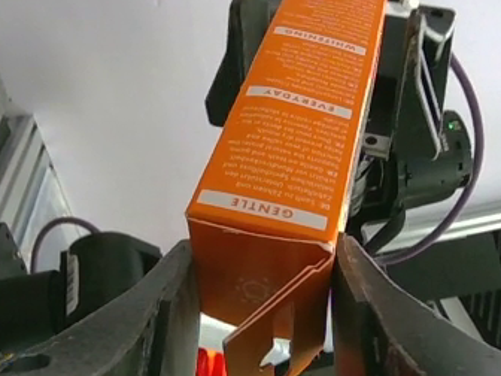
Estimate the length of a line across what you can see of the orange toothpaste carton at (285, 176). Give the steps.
Physical span ≈ 3.2 cm
Endpoints: (210, 162), (349, 188)
Span in pixels = √((349 − 210)² + (188 − 162)²) = 141 px
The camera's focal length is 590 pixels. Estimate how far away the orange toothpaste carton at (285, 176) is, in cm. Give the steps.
Depth = focal length × physical span / span in pixels = 590 × 3.2 / 141 = 13.4 cm
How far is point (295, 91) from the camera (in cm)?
15.1
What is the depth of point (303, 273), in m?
0.125
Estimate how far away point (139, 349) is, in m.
0.080
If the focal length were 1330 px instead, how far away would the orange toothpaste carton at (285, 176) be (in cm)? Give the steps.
Depth = focal length × physical span / span in pixels = 1330 × 3.2 / 141 = 30.2 cm
